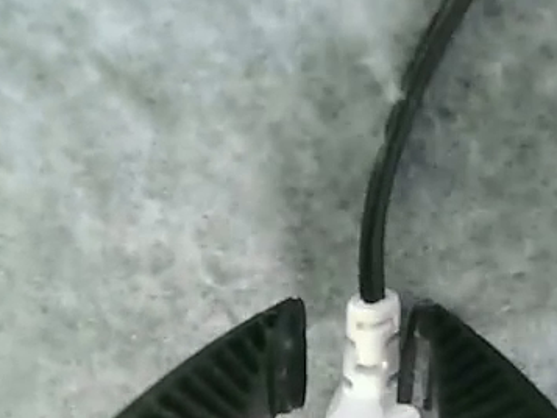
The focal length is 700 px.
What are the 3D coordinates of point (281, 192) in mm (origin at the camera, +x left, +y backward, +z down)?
(-1, -116, -3)

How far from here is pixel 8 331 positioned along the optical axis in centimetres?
13.5

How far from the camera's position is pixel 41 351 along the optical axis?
0.14m

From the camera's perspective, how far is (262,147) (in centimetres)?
11.3

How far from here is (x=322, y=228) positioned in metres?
0.12

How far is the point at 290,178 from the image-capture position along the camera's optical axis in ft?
0.38

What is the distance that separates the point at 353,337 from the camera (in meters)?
0.12

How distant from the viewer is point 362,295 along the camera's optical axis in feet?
0.38

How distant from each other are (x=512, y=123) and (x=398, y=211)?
2.3 cm

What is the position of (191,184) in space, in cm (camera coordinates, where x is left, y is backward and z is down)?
(1.4, -11.8, -0.4)

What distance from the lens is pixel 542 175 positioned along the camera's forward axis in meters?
0.11

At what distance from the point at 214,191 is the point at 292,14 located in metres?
0.03

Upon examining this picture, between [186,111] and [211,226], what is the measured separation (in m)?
0.02

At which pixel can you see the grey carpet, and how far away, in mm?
(86, 72), 112 mm

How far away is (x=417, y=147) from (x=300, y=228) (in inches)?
0.95
